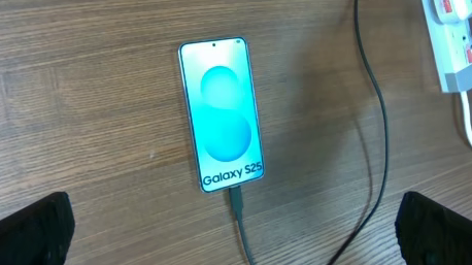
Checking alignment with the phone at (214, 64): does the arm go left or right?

Left.

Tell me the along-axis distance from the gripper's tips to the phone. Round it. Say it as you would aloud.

Twenty-three centimetres.

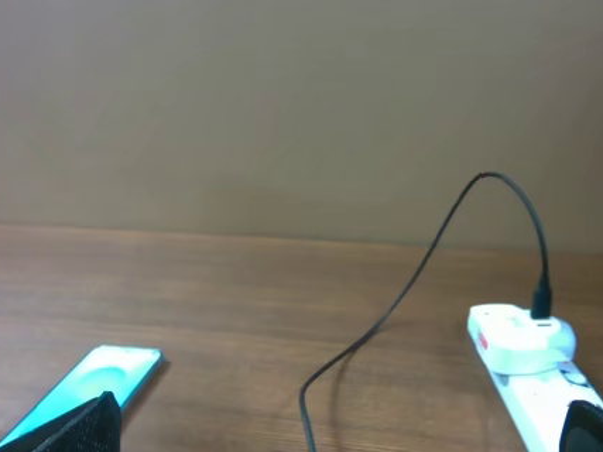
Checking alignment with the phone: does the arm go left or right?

Left.

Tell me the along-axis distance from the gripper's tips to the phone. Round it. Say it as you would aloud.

Twenty-three centimetres.

